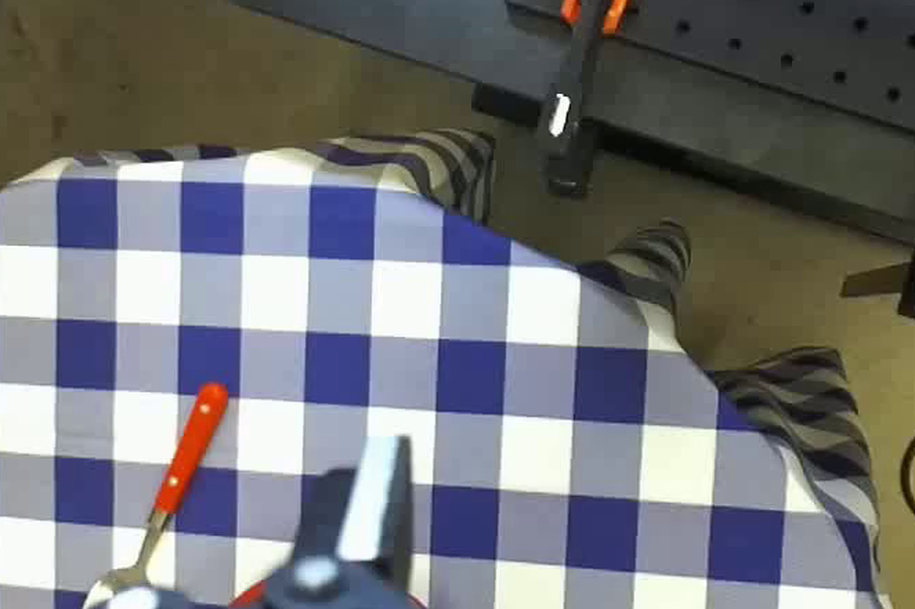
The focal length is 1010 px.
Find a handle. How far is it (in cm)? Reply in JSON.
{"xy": [213, 398], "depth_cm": 61.3}
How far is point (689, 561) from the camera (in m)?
0.581
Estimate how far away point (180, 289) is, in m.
0.620
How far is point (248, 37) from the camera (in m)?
1.346
